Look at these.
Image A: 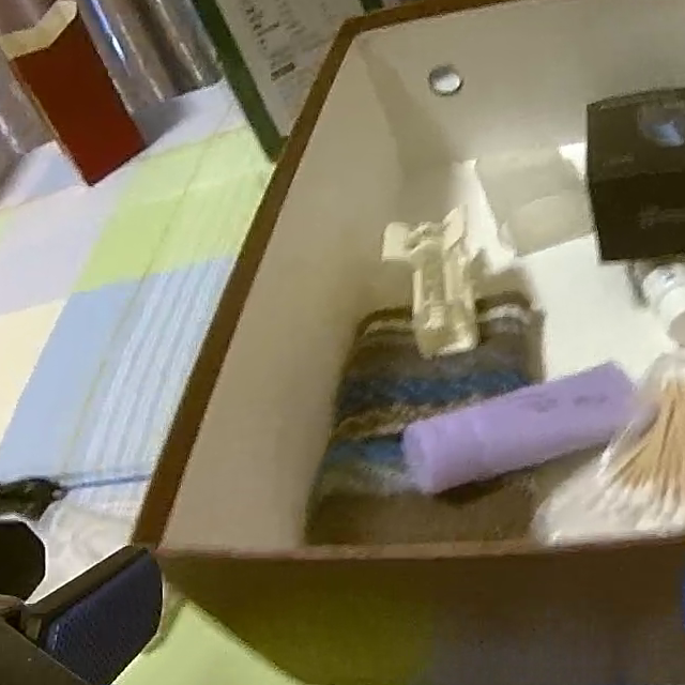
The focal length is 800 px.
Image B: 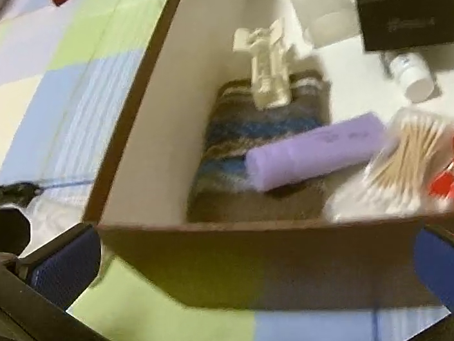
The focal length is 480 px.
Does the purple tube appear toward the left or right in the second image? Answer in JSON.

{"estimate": "right"}

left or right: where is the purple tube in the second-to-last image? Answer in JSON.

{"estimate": "right"}

